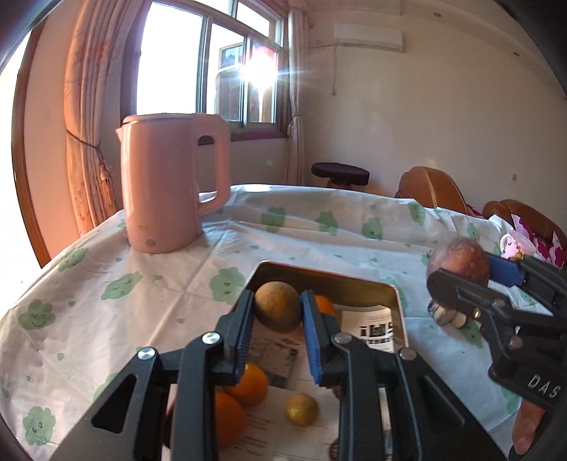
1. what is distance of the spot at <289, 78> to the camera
1.789 metres
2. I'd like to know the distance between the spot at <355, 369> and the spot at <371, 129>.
2.580 metres
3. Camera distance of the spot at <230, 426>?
0.093 metres
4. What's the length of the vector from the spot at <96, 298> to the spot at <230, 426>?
0.238 metres
